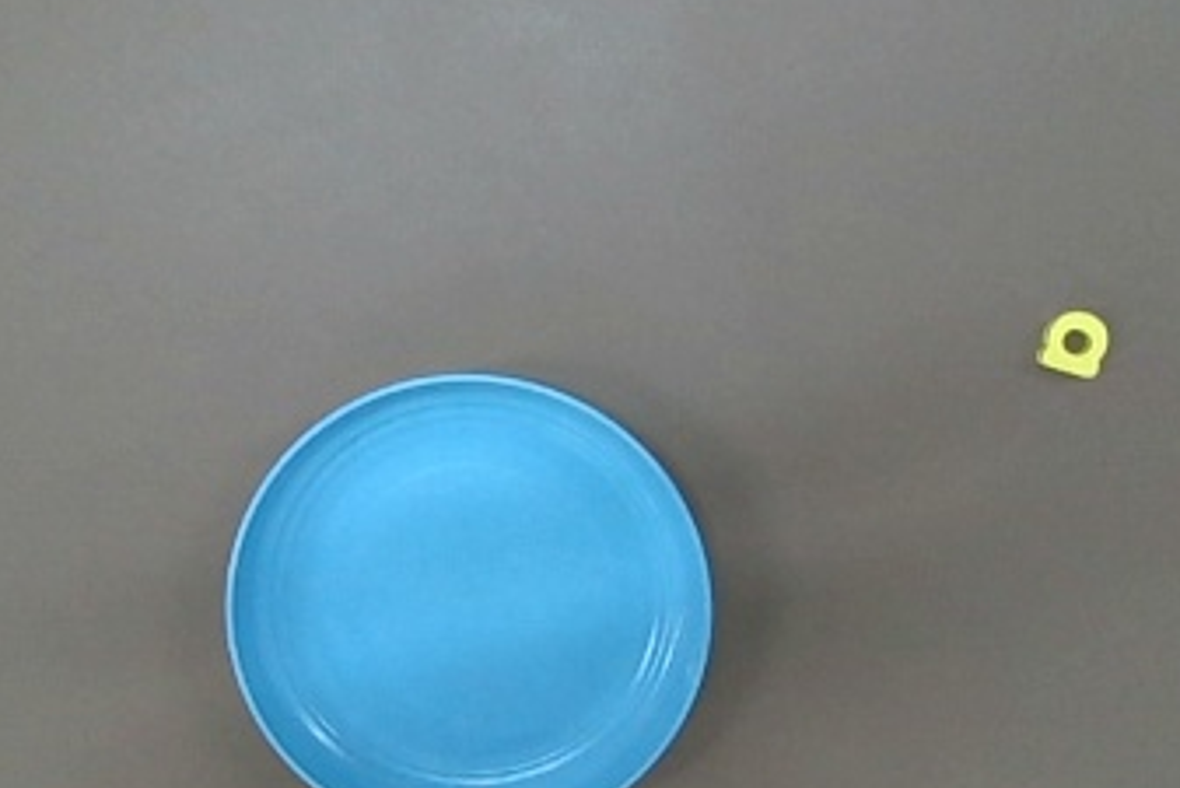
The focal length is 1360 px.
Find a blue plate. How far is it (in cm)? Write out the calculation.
Pixel: (470, 565)
Opposite edges: (229, 609), (709, 609)
Span in the image = 709 - 229 = 480 px
Real span ~ 19.7 cm
Depth = focal length * real span / span in the image = 1360 * 19.7 / 480 = 55.8 cm
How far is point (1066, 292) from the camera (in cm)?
55.0
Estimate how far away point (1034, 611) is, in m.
0.572
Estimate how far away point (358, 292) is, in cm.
55.6
